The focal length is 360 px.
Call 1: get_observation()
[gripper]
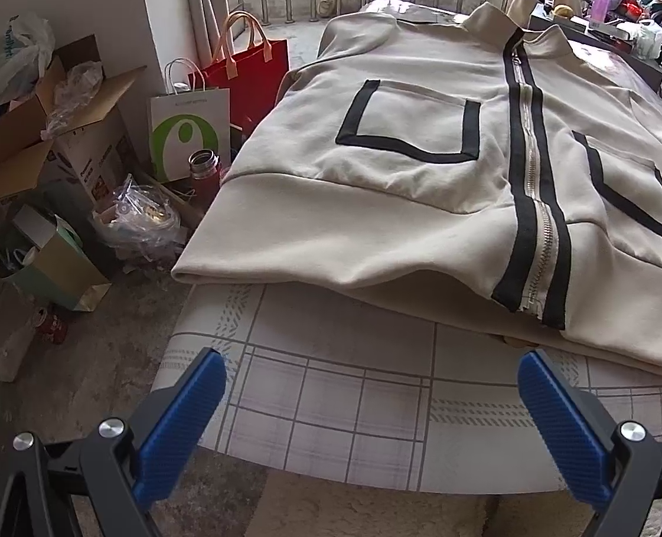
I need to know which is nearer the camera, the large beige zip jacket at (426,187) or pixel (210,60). large beige zip jacket at (426,187)
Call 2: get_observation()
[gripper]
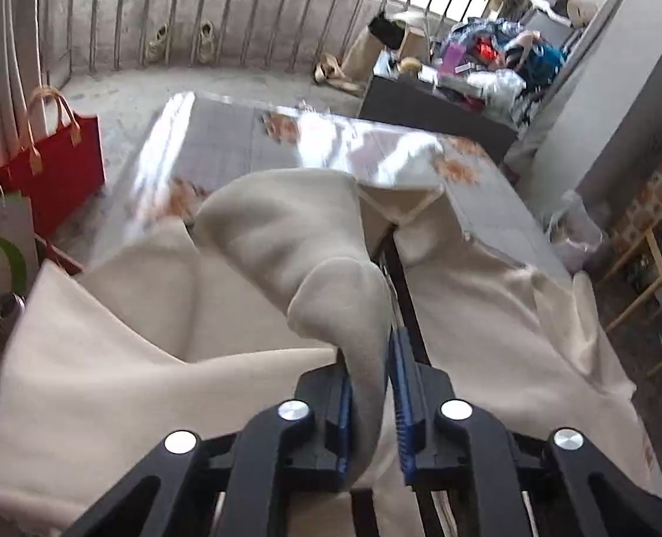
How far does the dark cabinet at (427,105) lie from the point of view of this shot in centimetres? 107.3
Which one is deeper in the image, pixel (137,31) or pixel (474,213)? pixel (137,31)
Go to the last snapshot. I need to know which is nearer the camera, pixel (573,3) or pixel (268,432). pixel (268,432)
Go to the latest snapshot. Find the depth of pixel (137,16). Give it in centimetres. 134.1
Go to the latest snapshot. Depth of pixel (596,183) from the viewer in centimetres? 127.0
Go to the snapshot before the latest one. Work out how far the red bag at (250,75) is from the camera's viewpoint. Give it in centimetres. 100.6
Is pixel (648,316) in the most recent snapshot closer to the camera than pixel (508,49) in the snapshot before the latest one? no
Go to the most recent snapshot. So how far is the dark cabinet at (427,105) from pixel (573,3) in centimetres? 142.6
